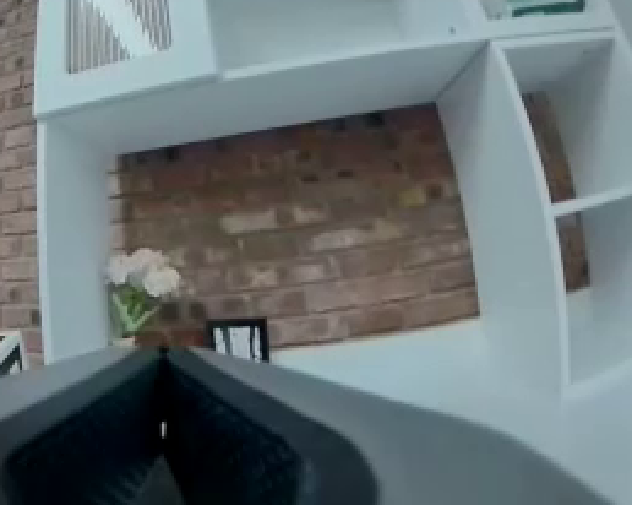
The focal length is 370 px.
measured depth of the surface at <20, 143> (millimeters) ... 729
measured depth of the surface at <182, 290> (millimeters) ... 784
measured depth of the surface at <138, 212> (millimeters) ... 770
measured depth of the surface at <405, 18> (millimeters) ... 713
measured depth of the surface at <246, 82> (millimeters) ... 504
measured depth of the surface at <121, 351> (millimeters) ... 100
